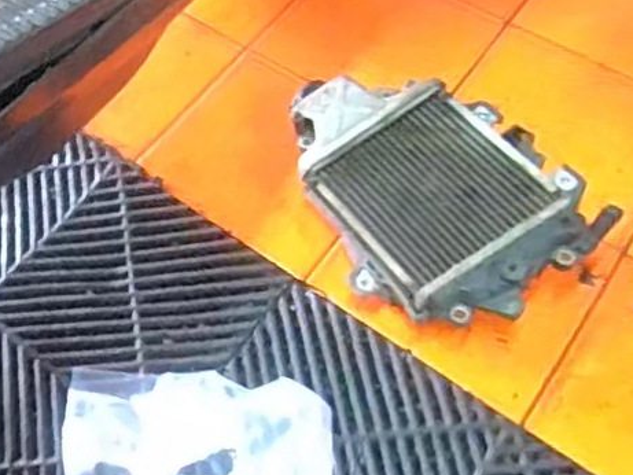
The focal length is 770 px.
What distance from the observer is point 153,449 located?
599mm

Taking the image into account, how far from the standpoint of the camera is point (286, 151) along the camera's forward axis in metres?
0.756

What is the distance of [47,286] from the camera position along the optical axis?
2.170ft

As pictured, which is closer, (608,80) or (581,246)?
(581,246)

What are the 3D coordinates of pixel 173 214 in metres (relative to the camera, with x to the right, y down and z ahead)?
(-0.136, -0.021, 0.716)

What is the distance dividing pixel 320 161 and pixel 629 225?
288 millimetres

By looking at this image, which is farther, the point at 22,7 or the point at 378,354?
the point at 378,354

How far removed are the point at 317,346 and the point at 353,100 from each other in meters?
0.221

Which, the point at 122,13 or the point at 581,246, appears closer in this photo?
the point at 122,13

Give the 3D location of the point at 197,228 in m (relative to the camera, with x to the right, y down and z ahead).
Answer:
(-0.113, -0.008, 0.713)

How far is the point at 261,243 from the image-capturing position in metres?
0.715

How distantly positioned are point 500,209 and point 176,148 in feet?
0.955

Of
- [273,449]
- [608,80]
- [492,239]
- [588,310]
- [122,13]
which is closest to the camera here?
[122,13]

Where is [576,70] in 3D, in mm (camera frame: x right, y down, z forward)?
(265, -183, 949)

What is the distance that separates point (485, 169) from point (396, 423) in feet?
0.715

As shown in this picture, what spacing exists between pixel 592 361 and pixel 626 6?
18.54 inches

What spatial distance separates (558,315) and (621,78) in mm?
328

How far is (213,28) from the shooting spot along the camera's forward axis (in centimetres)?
85.1

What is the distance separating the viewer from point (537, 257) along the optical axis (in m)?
0.644

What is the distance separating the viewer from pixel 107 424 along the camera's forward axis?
1.999ft

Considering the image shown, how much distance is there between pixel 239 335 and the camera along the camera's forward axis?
2.223ft

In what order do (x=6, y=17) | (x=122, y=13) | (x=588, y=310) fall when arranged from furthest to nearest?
(x=588, y=310) → (x=122, y=13) → (x=6, y=17)

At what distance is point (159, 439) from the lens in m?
0.603
